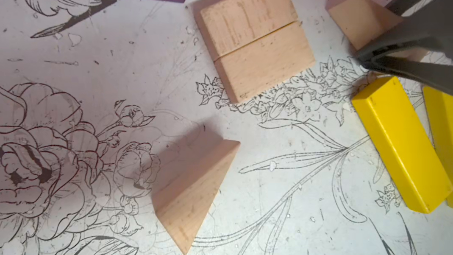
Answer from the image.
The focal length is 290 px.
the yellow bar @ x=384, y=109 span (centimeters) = 10
